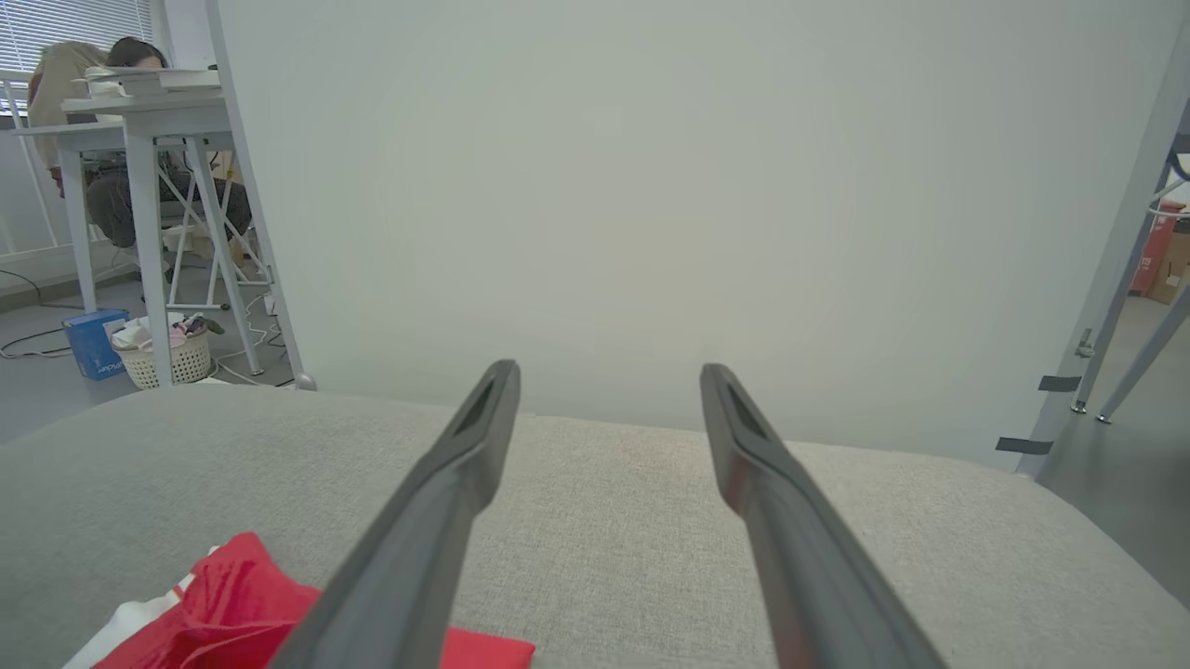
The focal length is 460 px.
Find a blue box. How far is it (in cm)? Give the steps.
Pixel: (88, 328)
Opposite edges: (93, 312), (110, 375)
Apparent size = √((110 − 93)² + (375 − 312)²) = 65 px
Real size ≈ 21.8 cm
Depth = focal length × real size ÷ apparent size = 460 × 21.8 ÷ 65 = 154.3 cm
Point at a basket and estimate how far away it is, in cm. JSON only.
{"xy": [191, 354], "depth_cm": 138.6}
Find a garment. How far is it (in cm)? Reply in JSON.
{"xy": [109, 198], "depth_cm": 206.0}
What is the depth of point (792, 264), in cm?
57.4
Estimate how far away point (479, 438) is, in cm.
8.5
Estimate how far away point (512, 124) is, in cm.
60.4
